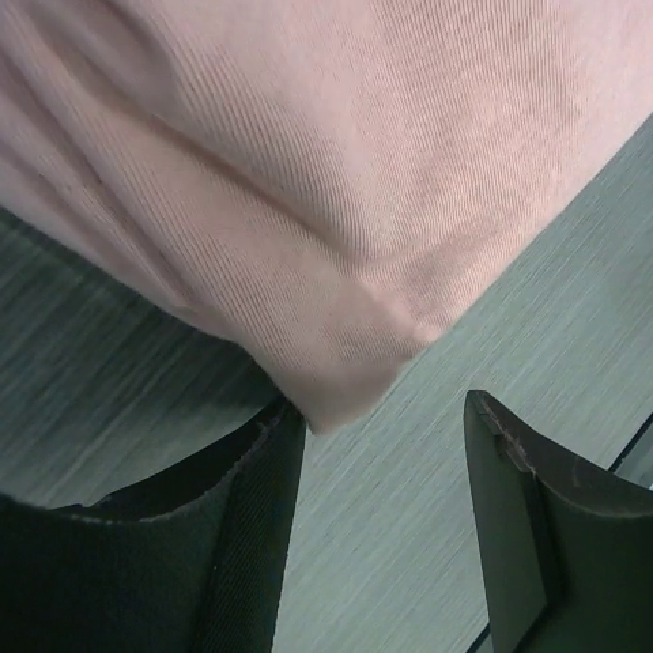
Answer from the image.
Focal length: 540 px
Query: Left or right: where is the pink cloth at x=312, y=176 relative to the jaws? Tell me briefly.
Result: Going by the photo, left.
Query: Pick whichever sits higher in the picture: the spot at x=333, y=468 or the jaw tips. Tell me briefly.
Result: In the picture, the jaw tips appear higher than the spot at x=333, y=468.
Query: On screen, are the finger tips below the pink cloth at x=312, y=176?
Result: Yes.
